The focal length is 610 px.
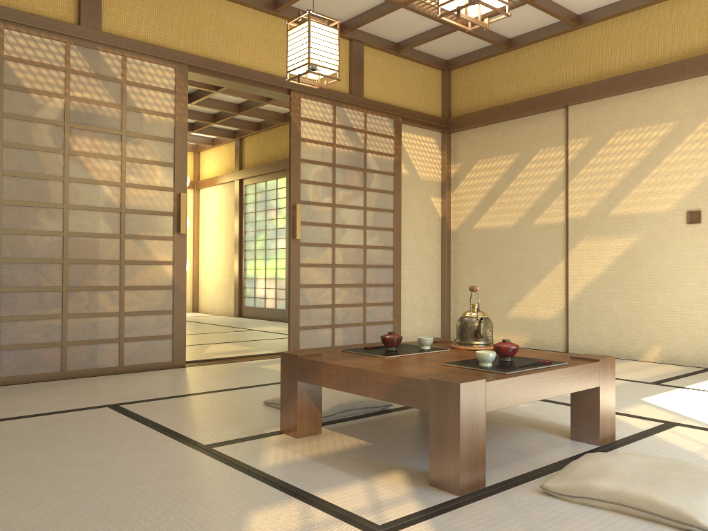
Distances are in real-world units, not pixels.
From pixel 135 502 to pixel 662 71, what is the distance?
4879mm

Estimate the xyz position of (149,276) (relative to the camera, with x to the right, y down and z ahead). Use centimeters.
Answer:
(-147, 8, 440)

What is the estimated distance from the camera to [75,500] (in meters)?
1.86

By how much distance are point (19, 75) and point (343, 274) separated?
2.94 metres

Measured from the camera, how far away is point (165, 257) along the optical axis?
4481mm

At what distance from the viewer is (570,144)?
554cm

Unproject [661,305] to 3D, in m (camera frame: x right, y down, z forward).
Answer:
(2.46, 0.32, 4.92)

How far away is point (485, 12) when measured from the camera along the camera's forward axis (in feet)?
9.00

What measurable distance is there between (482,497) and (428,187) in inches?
190

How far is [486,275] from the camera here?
6.26 metres

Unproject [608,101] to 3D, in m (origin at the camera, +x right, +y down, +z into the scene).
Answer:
(2.19, -1.41, 5.27)

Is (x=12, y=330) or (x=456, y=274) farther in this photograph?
(x=456, y=274)

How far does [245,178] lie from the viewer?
976 centimetres

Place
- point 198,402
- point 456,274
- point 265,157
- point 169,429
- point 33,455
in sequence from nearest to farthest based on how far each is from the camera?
point 33,455, point 169,429, point 198,402, point 456,274, point 265,157

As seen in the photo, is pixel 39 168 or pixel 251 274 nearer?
pixel 39 168

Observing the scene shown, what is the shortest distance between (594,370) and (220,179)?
8.76 m

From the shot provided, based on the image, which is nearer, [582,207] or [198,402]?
[198,402]

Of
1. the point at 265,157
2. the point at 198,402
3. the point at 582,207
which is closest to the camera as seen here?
the point at 198,402

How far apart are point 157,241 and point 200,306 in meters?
6.75

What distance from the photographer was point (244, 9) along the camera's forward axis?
5039 mm

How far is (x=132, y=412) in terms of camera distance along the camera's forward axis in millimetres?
3038

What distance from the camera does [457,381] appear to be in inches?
76.5

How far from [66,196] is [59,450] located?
2.16m
